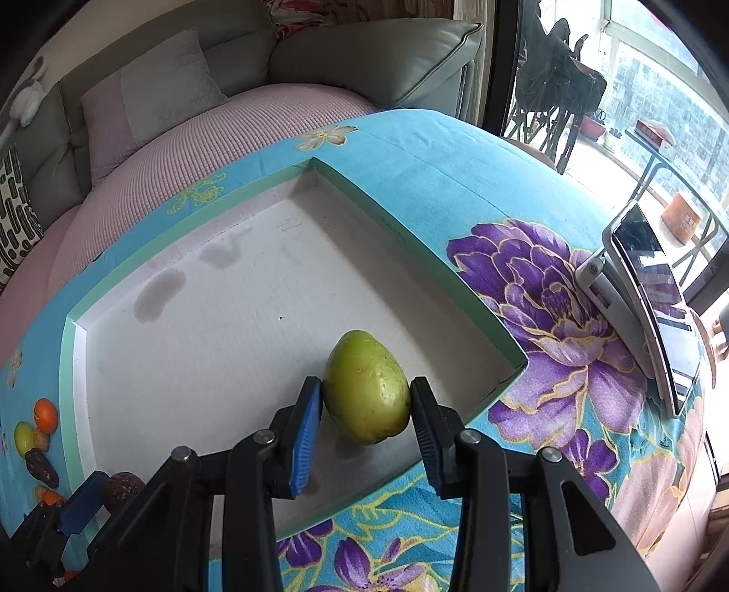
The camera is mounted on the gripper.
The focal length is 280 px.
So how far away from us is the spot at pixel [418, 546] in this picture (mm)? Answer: Depth: 100 millimeters.
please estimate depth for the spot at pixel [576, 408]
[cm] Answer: Somewhere near 12.5 centimeters.
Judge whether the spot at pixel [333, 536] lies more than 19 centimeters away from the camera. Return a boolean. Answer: False
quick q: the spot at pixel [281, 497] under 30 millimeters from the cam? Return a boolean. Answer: False
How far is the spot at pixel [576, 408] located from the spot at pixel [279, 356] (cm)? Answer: It's about 18.3 centimeters.
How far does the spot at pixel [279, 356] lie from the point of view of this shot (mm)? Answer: I'd estimate 156 millimeters.
